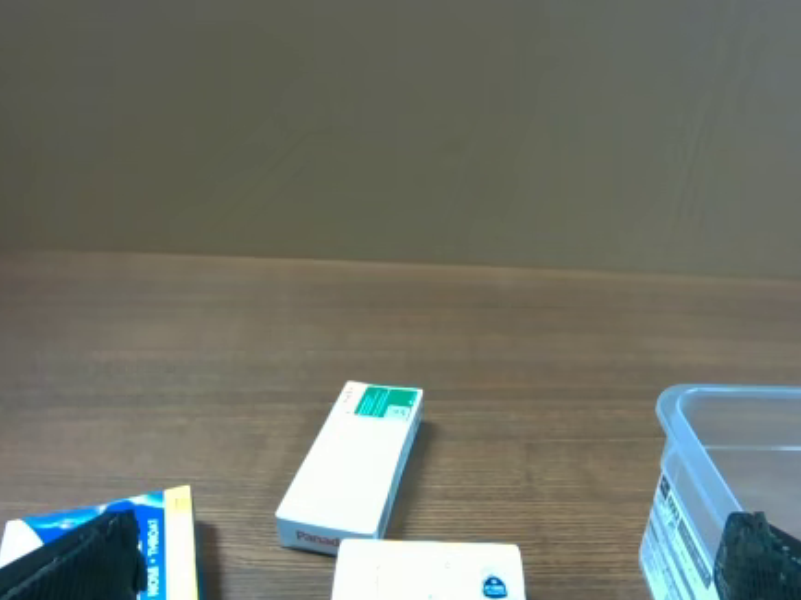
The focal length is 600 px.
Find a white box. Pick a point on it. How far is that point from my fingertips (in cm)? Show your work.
Where the fingertips would meet: at (427, 542), depth ≈ 9.5 cm
White box: at (340, 497), depth ≈ 30.0 cm
Forward = object depth - fingertip depth = 30.0 - 9.5 = 20.5 cm
Right of the fingertips ≈ -4.5 cm
Down from the fingertips ≈ 5.0 cm
Straight-line distance = √(forward² + right² + down²) = √(20.5² + (-4.5)² + 5.0²) = 21.6 cm
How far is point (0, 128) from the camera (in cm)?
54.7
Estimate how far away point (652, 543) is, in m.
0.28
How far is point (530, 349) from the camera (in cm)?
48.7
